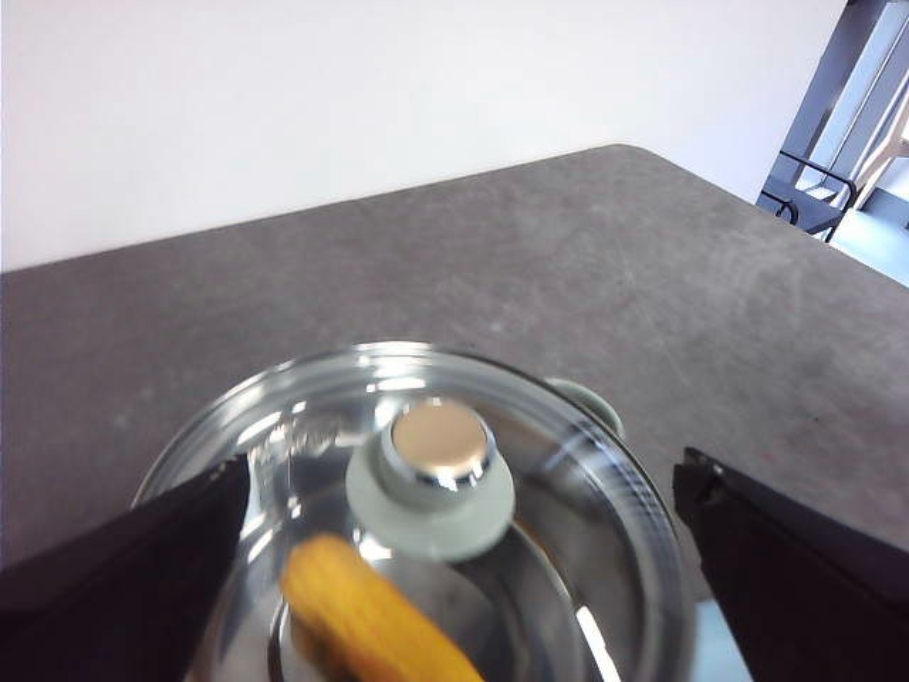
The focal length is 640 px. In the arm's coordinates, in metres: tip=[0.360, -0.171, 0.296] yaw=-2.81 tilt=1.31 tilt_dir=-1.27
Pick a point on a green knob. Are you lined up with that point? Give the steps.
Green knob: at (429, 461)
Going straight down, the gripper lands: below the image
Offset right in the image ≈ -0.003 m
Offset up in the image ≈ 0.084 m
Image right, in the arm's axes = (cos(yaw), sin(yaw)) = (cos(-2.81), sin(-2.81)) = (-0.946, -0.326)
Image up, in the arm's axes = (-sin(yaw), cos(yaw)) = (0.326, -0.946)
Move = offset right * image right + offset up * image up = -0.003 * (-0.946, -0.326) + 0.084 * (0.326, -0.946) = (0.030, -0.078) m
Target = tip + move = (0.360, -0.171) + (0.030, -0.078) = (0.390, -0.249) m
Length of the move = sqrt(0.030^2 + (-0.078)^2) = 0.084 m
Lined up (within 0.02 m)? 0.084 >= 0.02, so no
